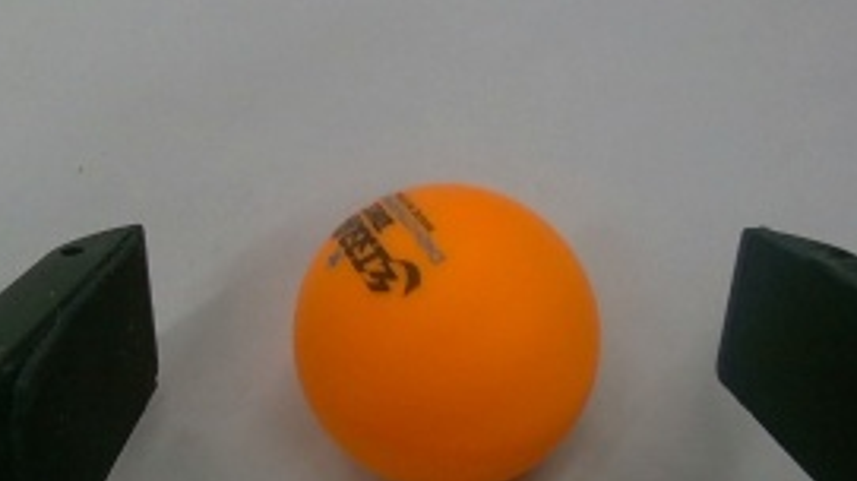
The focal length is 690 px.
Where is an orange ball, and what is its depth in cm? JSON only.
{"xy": [447, 318], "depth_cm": 7.4}
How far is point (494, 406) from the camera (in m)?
0.077
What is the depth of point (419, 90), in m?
0.139
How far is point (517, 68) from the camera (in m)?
0.144
